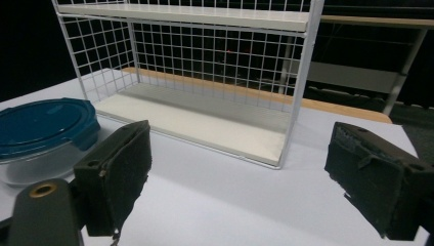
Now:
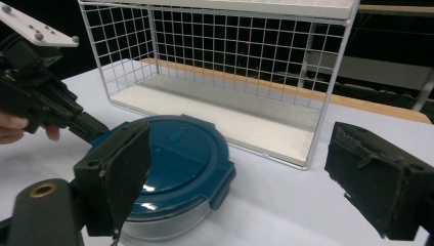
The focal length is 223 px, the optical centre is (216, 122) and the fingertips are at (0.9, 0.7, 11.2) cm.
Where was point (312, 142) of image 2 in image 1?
[285, 144]
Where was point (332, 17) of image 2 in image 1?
[292, 30]
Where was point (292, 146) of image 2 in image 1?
[266, 147]
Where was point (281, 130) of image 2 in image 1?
[257, 133]
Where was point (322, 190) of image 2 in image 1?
[295, 187]
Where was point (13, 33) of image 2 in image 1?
out of view
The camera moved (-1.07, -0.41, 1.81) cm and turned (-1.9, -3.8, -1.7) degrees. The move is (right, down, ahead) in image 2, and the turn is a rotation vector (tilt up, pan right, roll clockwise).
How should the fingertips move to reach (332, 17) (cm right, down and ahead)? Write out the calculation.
Same point in image 1: (292, 30)
Lens distortion: small
With the camera's turn undone = (292, 30) rotated by (1.9, 3.8, 1.7) degrees = (313, 21)
Shift in x = 313 - 332 = -19 px
Pixels from centre = 313 - 216 = 97 px
Depth = (focal length × move right - pixels from centre × move ahead) / shift = (223 × (-1.07) - 97 × 1.81) / (-19) = (-238.61 - 175.57) / (-19) = -414.18 / (-19) = 21.8 cm
Right of the camera = (x - centre x) × depth / focal length = (332 - 216) × 21.8 / 223 = 11.3 cm
Down from the camera = (y - centre y) × depth / focal length = (17 - 122) × 21.8 / 223 = -10.3 cm
Offset = (right, down, depth) - fingertips = (11.3, -10.3, 21.8) - (0.9, 0.7, 11.2) = (10.4, -11.0, 10.6) cm
Would the fingertips close on that exact spot? no
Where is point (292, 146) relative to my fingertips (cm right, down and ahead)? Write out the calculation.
Same point in image 1: (266, 147)
Lens distortion: small
With the camera's turn undone = (266, 147) rotated by (1.9, 3.8, 1.7) degrees = (281, 142)
Shift in x = 281 - 292 = -11 px
Pixels from centre = 281 - 216 = 65 px
Depth = (focal length × move right - pixels from centre × move ahead) / shift = (223 × (-1.07) - 65 × 1.81) / (-11) = (-238.61 - 117.65) / (-11) = -356.26 / (-11) = 32.4 cm
Right of the camera = (x - centre x) × depth / focal length = (292 - 216) × 32.4 / 223 = 11.0 cm
Down from the camera = (y - centre y) × depth / focal length = (146 - 122) × 32.4 / 223 = 3.5 cm
Offset = (right, down, depth) - fingertips = (11.0, 3.5, 32.4) - (0.9, 0.7, 11.2) = (10.1, 2.8, 21.2) cm
Would the fingertips close on that exact spot? no
